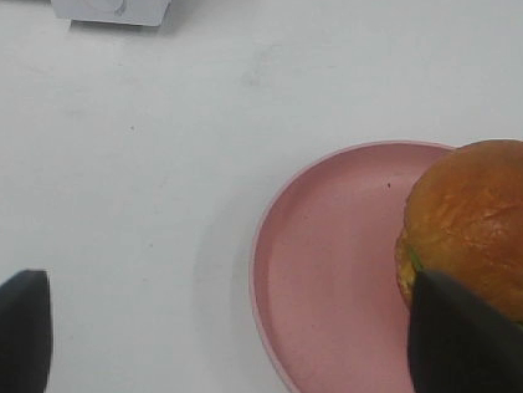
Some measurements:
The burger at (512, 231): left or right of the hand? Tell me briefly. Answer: Right.
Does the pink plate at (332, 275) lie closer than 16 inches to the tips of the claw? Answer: Yes.
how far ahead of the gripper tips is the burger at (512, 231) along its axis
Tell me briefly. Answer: 6 inches along the approach axis.
